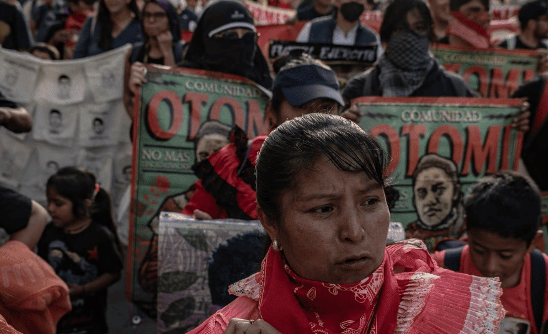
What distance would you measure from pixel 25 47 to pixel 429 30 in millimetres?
4814

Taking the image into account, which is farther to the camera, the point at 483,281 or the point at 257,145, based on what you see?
the point at 257,145

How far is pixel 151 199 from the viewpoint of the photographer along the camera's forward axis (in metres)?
3.71

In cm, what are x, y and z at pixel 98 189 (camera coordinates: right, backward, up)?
(-107, -361, -13)

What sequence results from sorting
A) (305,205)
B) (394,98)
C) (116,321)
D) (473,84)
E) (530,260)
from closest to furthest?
(305,205)
(530,260)
(394,98)
(116,321)
(473,84)

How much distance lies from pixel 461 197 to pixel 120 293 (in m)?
2.86

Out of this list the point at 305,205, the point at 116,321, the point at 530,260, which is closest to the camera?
the point at 305,205

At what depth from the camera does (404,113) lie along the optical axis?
3238 mm

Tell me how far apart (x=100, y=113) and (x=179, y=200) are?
71.9 inches

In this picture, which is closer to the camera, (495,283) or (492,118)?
(495,283)

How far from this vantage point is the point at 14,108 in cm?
342

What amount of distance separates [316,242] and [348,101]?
2239mm

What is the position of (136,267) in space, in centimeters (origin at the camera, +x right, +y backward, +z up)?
(-81, -350, -59)

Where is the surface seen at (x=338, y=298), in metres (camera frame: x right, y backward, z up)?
(0.15, -1.37, -0.31)

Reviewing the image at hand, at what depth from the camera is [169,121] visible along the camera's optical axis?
3.78 meters

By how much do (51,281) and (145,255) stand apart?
4.72 feet

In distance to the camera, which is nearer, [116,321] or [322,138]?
[322,138]

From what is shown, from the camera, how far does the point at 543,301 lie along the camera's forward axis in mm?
2372

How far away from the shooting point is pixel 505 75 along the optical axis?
500 centimetres

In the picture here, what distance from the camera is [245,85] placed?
388 cm

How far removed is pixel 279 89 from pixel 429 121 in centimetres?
112

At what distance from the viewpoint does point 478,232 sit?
238cm

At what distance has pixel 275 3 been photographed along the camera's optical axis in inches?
553
